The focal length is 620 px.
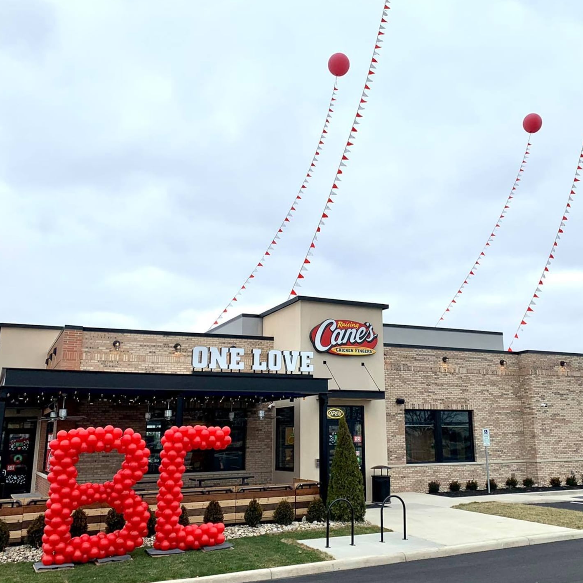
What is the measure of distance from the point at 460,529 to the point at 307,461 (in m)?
5.57

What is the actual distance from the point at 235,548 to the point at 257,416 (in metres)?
7.95

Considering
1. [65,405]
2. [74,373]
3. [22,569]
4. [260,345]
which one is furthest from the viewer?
[260,345]

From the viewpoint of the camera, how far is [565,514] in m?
16.4

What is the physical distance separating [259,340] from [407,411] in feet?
20.7

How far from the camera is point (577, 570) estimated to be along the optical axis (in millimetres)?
10679

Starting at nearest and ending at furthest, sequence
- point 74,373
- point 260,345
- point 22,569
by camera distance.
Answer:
point 22,569
point 74,373
point 260,345

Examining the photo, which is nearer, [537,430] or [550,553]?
[550,553]

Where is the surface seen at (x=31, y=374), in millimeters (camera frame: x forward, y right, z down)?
(13470, -5600, 1793)

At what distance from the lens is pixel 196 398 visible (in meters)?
19.3

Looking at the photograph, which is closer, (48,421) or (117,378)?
(117,378)

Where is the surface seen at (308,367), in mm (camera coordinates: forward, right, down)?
(18564, 503, 2270)

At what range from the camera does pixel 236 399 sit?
1975 cm

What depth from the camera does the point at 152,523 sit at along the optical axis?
13.8 m

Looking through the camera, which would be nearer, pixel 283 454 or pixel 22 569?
pixel 22 569

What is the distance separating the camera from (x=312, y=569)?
10.9 meters

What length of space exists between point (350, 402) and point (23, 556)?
36.3 ft

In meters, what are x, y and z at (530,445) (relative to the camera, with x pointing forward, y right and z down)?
(25.00, 9.67, 6.26)

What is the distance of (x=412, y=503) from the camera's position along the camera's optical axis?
63.3ft

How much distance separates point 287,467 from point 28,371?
30.3 feet

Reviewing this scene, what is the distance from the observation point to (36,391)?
14.7 metres

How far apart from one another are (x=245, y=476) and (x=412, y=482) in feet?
21.0

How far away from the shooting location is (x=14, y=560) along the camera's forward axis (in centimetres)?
1175
